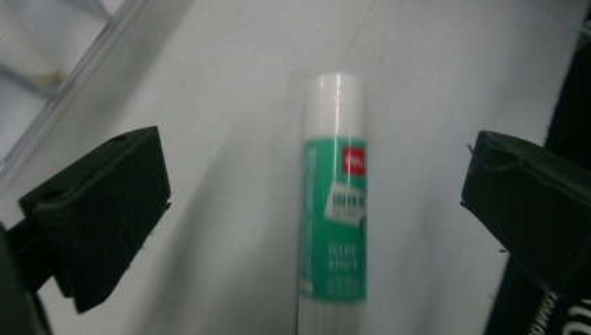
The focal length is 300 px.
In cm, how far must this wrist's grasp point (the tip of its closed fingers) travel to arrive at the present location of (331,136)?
1.1

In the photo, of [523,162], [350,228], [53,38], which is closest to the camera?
[523,162]

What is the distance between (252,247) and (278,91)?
68 mm

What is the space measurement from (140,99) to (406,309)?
5.63 inches

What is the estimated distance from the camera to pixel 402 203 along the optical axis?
0.442 feet

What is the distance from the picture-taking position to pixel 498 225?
2.85 inches

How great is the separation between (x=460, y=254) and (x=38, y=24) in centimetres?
20.8

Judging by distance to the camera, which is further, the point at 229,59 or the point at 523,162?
the point at 229,59

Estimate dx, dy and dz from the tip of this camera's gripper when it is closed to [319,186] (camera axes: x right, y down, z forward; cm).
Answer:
(0.4, 1.1, 0.0)

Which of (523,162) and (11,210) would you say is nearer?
(523,162)

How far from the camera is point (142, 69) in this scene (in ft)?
0.425

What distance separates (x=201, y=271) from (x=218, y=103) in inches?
2.74

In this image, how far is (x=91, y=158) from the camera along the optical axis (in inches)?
2.70

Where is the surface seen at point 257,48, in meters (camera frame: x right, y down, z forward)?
(-0.018, -0.055, 0.138)

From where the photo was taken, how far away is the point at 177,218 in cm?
12.1

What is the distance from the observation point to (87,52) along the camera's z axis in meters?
0.127

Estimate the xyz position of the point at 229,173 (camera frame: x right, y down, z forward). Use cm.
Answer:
(-2.8, 0.3, 12.7)

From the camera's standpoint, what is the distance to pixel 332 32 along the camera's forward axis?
0.473 feet

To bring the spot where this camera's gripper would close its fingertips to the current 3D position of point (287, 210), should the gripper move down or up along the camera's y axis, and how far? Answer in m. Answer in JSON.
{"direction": "down", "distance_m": 0.022}

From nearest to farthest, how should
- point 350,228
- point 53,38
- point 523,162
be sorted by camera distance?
point 523,162 < point 350,228 < point 53,38

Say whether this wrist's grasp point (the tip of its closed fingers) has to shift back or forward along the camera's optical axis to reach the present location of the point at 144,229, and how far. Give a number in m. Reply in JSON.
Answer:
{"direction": "back", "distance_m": 0.034}

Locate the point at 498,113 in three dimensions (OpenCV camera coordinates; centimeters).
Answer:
(10.1, -2.7, 15.0)

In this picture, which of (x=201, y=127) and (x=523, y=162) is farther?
(x=201, y=127)

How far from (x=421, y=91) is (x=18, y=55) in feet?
0.542

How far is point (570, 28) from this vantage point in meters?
0.165

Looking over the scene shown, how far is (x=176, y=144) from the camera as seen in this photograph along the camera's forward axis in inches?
4.96

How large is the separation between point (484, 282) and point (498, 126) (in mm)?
75
